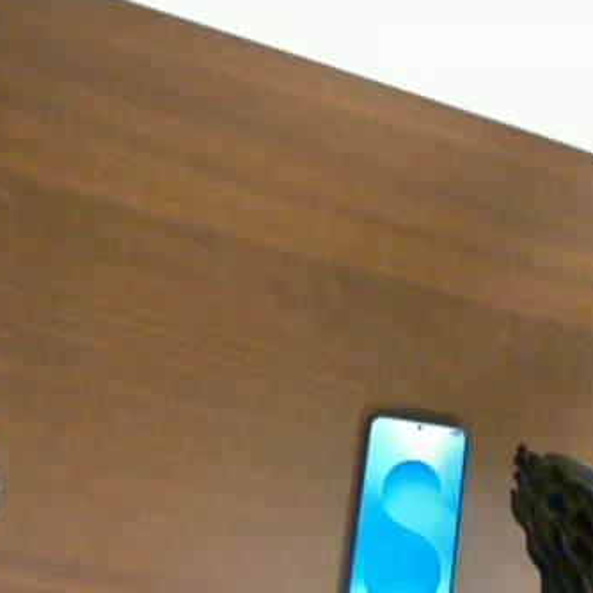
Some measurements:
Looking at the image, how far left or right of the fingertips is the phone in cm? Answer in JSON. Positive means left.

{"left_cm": -10.1}

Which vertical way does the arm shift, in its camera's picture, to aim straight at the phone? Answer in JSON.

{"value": "down"}

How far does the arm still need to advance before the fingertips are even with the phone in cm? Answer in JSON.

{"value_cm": 22.3}

